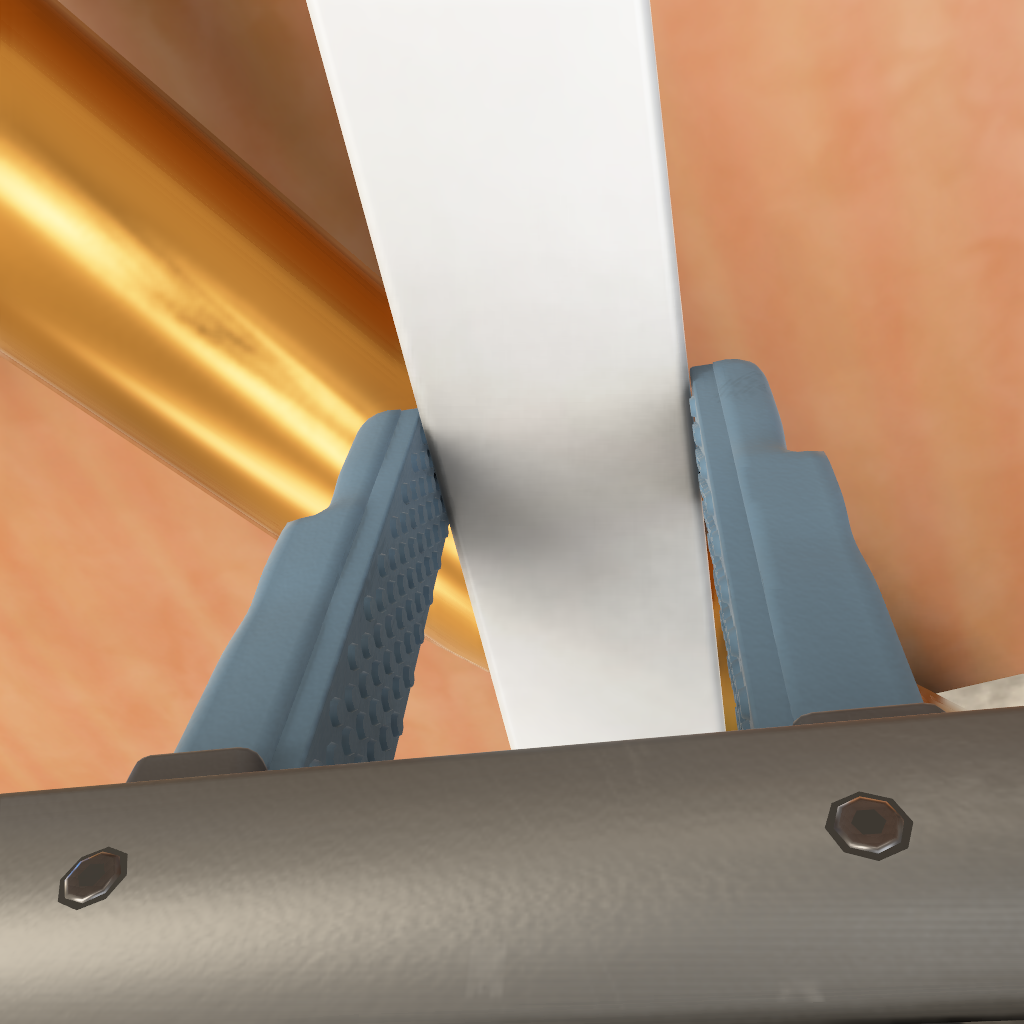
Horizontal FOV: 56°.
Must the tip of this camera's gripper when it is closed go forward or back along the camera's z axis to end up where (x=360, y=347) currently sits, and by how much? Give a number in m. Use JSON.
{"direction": "forward", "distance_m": 0.188}

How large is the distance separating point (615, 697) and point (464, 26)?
0.109 metres

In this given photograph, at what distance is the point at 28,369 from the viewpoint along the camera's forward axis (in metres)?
0.335

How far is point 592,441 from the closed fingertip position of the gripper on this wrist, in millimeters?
10

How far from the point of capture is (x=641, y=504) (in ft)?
0.488

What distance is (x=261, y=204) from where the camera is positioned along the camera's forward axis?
1.091 ft

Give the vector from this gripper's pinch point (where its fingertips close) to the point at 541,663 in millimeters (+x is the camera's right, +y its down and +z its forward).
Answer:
(-3, 37, 16)

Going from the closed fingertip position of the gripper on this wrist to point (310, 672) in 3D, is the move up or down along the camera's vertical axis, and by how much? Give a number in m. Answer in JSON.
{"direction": "down", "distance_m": 0.028}

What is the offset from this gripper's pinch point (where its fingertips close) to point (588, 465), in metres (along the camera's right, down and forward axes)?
(0.003, 0.004, -0.007)

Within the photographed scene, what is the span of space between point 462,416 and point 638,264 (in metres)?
0.034

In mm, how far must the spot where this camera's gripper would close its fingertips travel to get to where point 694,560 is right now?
28

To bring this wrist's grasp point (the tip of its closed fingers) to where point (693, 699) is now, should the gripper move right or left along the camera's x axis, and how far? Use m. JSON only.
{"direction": "right", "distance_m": 0.024}

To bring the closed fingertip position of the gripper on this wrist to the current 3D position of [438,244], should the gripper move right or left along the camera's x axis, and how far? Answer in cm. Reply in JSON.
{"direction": "left", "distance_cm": 1.8}

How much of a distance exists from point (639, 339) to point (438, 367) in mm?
29

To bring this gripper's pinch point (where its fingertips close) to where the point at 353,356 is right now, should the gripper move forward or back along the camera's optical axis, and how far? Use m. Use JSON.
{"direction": "forward", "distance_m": 0.187}

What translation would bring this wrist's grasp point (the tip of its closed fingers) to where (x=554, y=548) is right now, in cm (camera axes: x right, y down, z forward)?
(-0.1, 1.7, 0.2)

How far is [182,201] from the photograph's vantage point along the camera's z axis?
1.013ft

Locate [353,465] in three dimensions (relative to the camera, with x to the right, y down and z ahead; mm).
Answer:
(-22, -7, 137)

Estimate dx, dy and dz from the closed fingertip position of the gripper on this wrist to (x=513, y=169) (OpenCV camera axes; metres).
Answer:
(-0.008, -0.032, -0.030)

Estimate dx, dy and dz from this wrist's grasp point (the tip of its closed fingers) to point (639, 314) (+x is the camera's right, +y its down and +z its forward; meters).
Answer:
(0.009, -0.016, -0.020)
